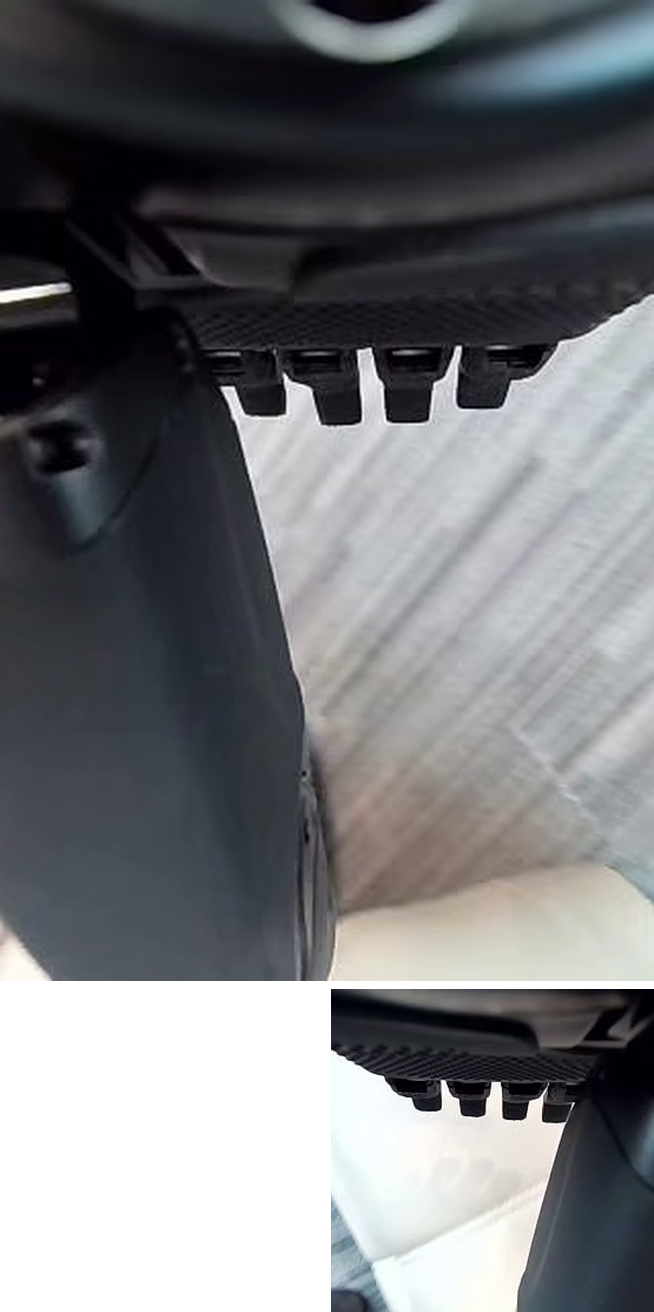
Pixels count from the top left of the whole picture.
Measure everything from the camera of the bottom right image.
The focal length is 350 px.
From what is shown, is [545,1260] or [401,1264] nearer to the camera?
[545,1260]

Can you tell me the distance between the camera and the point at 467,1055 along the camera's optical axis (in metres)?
0.063

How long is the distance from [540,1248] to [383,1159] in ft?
0.641

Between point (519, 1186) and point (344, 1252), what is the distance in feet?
1.424

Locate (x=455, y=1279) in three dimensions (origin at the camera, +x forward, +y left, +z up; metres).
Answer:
(0.244, 0.026, -0.091)

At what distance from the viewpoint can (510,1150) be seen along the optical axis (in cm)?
24.4

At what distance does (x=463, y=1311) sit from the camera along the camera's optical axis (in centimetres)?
24.6

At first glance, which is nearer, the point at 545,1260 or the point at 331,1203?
the point at 545,1260

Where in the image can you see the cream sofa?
(434, 1210)

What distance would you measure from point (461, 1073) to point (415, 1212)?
18.3 cm

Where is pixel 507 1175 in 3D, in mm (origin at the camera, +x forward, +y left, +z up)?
(242, -10, -18)

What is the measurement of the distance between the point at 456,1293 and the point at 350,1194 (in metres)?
0.105

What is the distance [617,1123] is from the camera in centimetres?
4.7

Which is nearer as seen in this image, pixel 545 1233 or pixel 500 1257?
pixel 545 1233

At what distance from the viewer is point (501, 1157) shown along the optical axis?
0.242 metres

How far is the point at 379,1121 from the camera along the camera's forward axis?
0.241m

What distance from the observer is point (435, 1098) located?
0.123m

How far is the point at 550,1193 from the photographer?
0.222 ft
